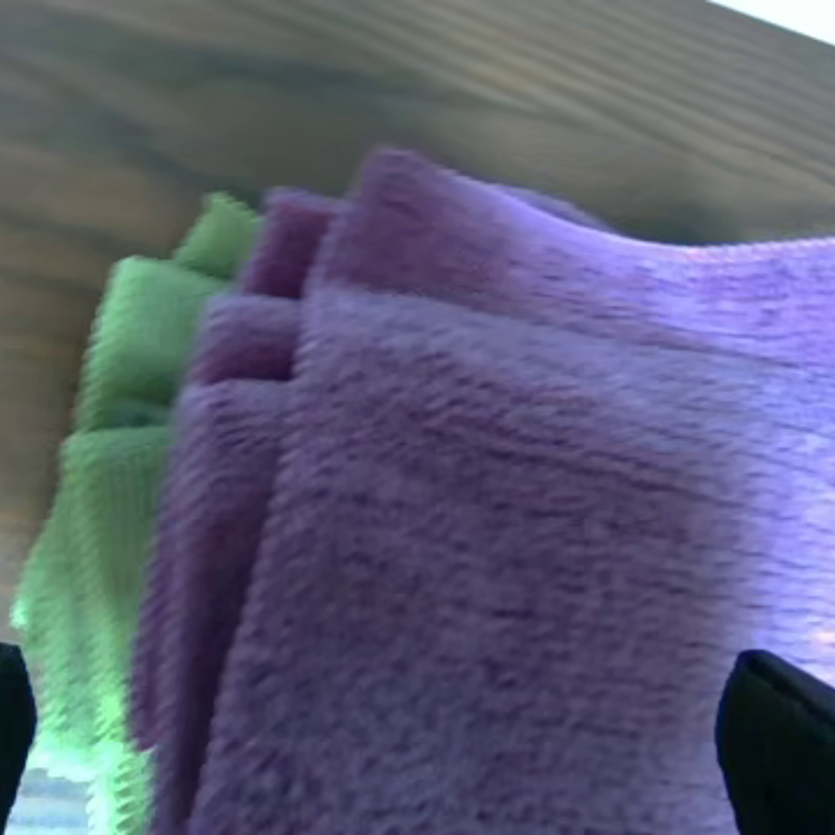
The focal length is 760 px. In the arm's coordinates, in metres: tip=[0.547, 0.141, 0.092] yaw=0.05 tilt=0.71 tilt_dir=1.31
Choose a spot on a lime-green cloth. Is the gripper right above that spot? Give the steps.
Lime-green cloth: pixel (75, 604)
Spot straight below the gripper: (262, 635)
Error right in the image ~ -0.041 m
Error up in the image ~ 0.009 m
Image right, in the arm's axes = (cos(yaw), sin(yaw)) = (cos(0.05), sin(0.05)) = (0.999, 0.050)
Image up, in the arm's axes = (-sin(yaw), cos(yaw)) = (-0.050, 0.999)
Move = error right * image right + error up * image up = -0.041 * (0.999, 0.050) + 0.009 * (-0.050, 0.999) = (-0.041, 0.007) m
New position = tip + move = (0.547, 0.141) + (-0.041, 0.007) = (0.506, 0.148) m
Length of the move = sqrt((-0.041)**2 + 0.007**2) = 0.042 m
Lined up (within 0.02 m)? 0.042 >= 0.02, so no
